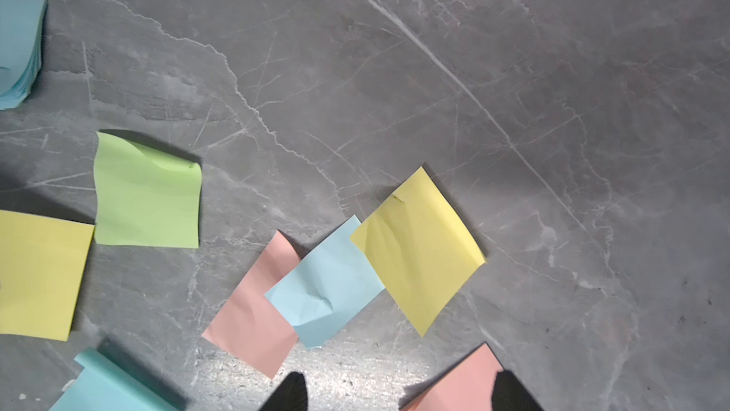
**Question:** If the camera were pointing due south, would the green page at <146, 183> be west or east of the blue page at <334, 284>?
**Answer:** east

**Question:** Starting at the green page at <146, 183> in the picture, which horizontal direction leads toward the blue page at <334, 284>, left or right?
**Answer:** right

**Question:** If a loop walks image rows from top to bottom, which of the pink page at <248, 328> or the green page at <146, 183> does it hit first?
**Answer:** the green page

